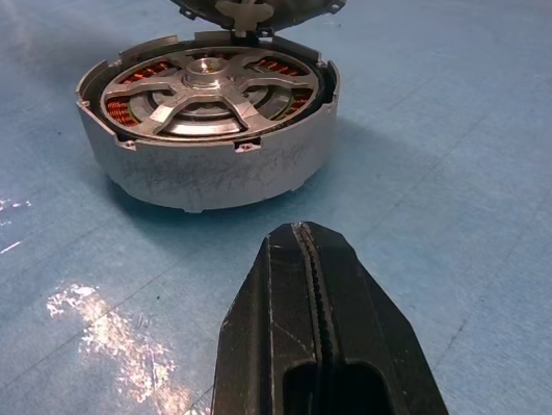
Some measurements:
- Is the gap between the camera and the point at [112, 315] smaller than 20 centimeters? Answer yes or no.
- yes
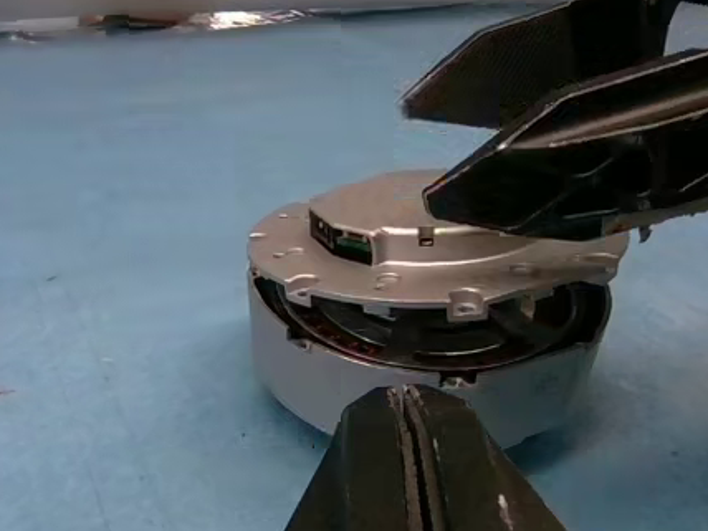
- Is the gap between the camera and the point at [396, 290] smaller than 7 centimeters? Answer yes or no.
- no
